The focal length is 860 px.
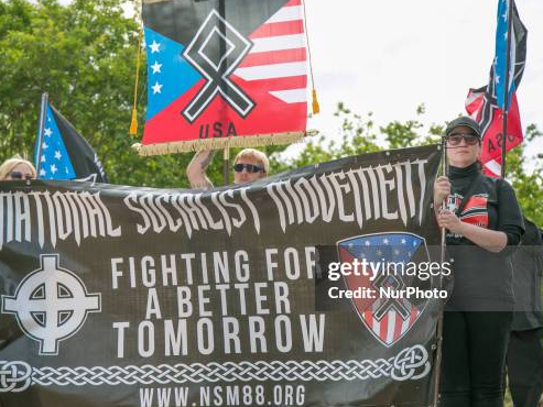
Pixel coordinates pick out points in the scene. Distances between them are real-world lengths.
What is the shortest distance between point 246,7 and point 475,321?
13.3 ft

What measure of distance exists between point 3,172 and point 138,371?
220 centimetres

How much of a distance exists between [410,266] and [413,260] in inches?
1.6

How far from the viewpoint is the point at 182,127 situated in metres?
7.49

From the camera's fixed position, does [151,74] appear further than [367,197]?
Yes

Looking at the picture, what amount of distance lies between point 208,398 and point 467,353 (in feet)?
4.68

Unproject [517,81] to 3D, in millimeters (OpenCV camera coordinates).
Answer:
(2471, -1225, 8746)

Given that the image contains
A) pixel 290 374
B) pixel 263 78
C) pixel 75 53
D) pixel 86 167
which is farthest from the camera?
pixel 75 53

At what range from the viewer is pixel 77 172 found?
9.18 metres

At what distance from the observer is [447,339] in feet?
15.5

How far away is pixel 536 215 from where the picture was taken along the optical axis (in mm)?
25314

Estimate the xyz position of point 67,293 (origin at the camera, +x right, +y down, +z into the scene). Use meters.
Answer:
(-1.17, 0.52, 4.94)

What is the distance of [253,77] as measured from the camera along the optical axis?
24.5 feet

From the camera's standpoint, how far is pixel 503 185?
4980 millimetres

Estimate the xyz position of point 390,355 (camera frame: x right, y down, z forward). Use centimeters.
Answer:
(63, 81, 462)

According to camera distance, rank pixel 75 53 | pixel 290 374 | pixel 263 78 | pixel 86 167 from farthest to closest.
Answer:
pixel 75 53 → pixel 86 167 → pixel 263 78 → pixel 290 374

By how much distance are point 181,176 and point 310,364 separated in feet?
50.5

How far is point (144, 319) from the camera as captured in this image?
4.84m

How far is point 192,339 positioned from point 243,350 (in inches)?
11.6

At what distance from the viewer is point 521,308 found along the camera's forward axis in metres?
5.67

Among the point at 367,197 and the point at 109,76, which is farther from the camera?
the point at 109,76

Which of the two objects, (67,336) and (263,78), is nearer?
(67,336)

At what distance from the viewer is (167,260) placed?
4892mm
